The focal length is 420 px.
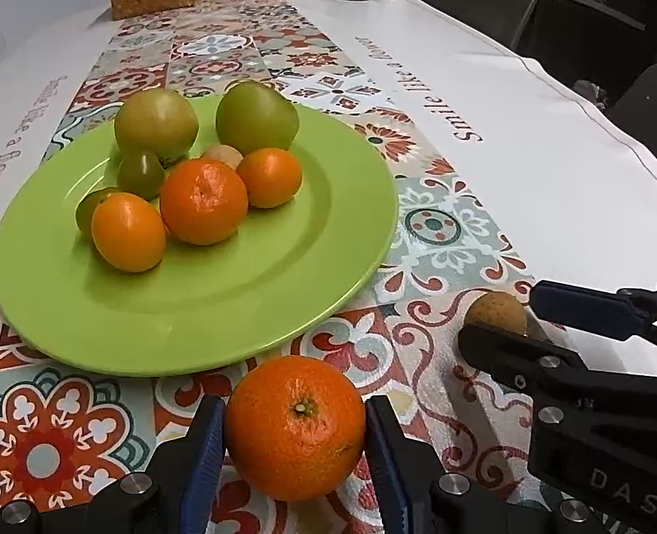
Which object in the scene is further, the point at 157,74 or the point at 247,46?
the point at 247,46

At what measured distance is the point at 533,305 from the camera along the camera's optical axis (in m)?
0.180

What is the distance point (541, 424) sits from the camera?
8.8 centimetres

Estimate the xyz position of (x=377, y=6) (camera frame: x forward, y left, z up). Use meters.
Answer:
(0.653, -0.098, 0.479)

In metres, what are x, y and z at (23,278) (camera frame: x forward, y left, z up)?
(0.160, 0.144, -0.003)

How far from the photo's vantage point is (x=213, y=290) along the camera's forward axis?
0.577ft

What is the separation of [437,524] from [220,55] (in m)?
0.464

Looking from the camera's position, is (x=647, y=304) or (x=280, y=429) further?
(x=647, y=304)

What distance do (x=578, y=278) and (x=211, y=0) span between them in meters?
0.791

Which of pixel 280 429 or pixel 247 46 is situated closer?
pixel 280 429

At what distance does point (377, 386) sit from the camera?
0.157m

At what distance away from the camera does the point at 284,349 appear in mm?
165

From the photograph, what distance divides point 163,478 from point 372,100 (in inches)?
12.92

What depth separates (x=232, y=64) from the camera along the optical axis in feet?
1.264

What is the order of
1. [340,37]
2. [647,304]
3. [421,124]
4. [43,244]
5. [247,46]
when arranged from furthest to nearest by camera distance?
[340,37] → [247,46] → [421,124] → [43,244] → [647,304]

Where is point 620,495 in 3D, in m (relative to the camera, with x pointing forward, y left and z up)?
(0.068, -0.069, -0.050)

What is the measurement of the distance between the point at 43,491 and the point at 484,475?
168 mm

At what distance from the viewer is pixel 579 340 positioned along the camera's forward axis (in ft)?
0.588

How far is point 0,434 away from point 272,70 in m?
0.371

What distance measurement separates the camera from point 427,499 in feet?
0.237

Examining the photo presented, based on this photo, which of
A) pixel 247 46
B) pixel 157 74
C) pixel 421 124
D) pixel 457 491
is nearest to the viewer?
pixel 457 491

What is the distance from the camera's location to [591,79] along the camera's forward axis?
5.985 feet

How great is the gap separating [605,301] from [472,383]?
69mm
